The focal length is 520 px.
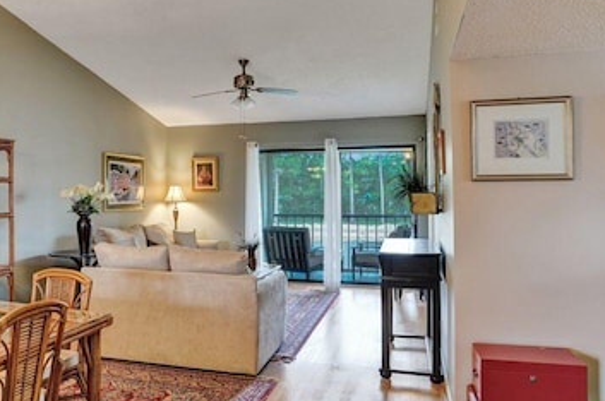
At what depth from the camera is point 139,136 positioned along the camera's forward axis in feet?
23.8

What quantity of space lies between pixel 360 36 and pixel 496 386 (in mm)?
3530

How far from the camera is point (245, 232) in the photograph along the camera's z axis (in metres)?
7.91

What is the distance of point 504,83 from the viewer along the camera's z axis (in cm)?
306

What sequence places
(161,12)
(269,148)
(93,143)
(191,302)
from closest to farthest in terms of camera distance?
(191,302), (161,12), (93,143), (269,148)

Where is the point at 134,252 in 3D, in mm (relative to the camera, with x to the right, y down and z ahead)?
(-1396, 428, 4147)

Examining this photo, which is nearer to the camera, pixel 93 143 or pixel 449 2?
pixel 449 2

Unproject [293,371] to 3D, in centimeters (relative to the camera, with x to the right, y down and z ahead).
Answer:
(-9, 131, 411)

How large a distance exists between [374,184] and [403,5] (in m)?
3.89

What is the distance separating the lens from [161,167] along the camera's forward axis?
26.3 feet

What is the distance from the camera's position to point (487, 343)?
309 cm

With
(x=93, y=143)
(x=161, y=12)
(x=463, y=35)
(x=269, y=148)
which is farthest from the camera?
(x=269, y=148)

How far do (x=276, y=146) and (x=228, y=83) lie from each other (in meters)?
1.80

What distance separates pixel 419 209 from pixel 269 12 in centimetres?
225

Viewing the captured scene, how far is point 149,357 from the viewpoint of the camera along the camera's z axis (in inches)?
160

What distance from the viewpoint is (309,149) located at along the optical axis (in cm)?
789

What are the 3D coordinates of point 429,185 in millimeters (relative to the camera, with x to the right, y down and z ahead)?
(1496, -193, 6603)

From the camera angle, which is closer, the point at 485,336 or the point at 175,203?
the point at 485,336

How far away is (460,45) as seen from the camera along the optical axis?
9.29 ft

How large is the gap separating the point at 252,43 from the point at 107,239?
9.03 feet

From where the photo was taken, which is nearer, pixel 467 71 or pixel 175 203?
pixel 467 71

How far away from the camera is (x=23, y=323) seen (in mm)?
1905

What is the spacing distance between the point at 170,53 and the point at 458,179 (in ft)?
12.1
